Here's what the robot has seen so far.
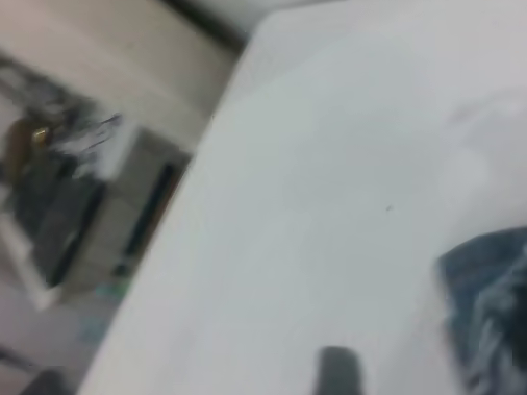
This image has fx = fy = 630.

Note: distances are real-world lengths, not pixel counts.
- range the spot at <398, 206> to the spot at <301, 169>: 118 mm
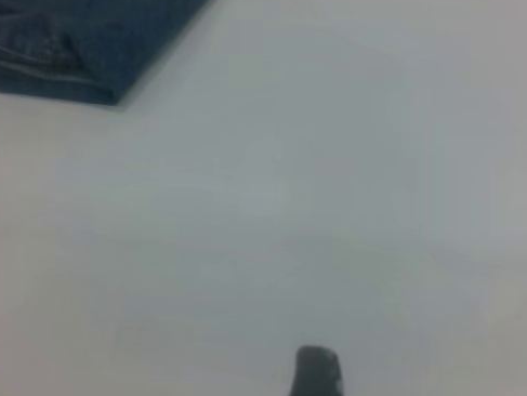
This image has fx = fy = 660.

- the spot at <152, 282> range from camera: 455 mm
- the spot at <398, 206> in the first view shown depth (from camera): 387 mm
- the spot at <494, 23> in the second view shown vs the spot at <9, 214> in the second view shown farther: the spot at <494, 23> in the second view shown
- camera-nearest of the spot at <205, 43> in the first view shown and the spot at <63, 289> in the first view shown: the spot at <205, 43> in the first view shown
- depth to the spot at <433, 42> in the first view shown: 426 mm
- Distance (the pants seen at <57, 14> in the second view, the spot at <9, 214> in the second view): 172 mm
